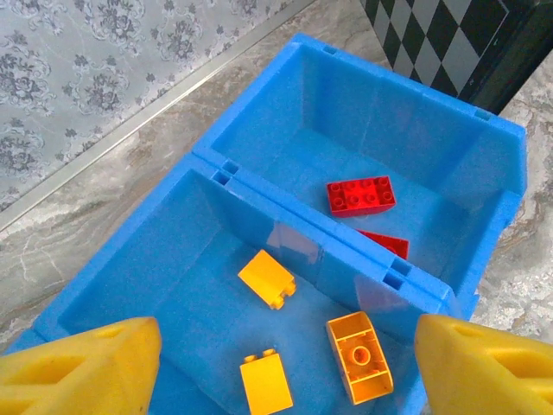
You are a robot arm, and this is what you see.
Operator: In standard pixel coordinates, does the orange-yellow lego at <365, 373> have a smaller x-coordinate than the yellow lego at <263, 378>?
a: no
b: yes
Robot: a
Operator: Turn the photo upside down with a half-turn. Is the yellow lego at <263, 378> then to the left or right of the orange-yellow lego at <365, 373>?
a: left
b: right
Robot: b
